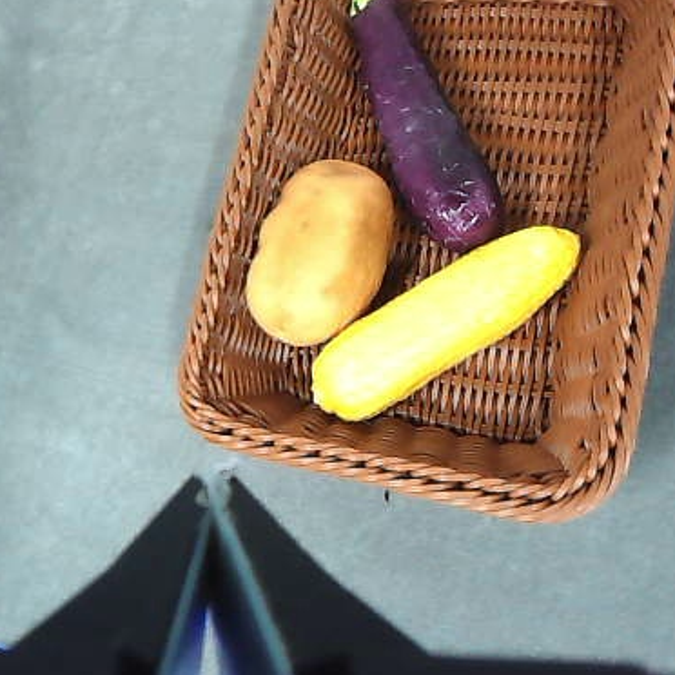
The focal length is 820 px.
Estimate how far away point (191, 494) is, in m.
0.120
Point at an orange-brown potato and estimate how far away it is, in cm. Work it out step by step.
Position in the image: (322, 249)
Endpoints: (292, 346), (350, 162)
Apparent size = √((350 − 292)² + (346 − 162)²) = 193 px
True size ≈ 8.9 cm
Depth = focal length × true size ÷ apparent size = 820 × 8.9 ÷ 193 = 37.8 cm
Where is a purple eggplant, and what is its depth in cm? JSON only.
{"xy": [421, 131], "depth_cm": 38.1}
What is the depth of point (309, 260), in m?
0.365
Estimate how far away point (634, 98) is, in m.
0.366
